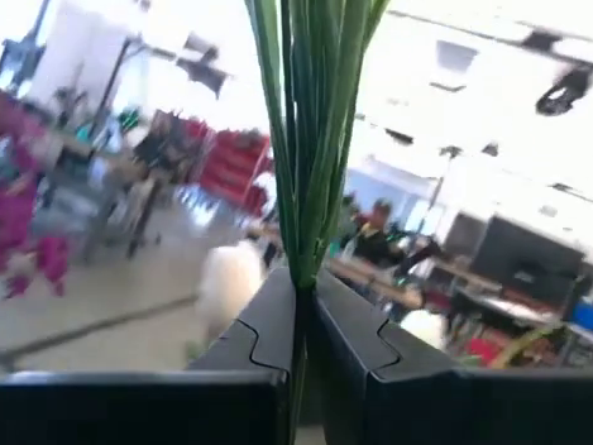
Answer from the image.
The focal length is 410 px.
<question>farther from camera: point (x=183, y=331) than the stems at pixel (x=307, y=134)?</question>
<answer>yes</answer>
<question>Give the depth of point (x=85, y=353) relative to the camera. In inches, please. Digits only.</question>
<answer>77.7</answer>
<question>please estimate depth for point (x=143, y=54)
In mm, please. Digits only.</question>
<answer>3976</answer>
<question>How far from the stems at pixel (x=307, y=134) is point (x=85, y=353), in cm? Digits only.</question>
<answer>226.0</answer>
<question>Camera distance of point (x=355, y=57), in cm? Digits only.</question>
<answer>9.2</answer>
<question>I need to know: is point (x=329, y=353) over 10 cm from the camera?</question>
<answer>no</answer>
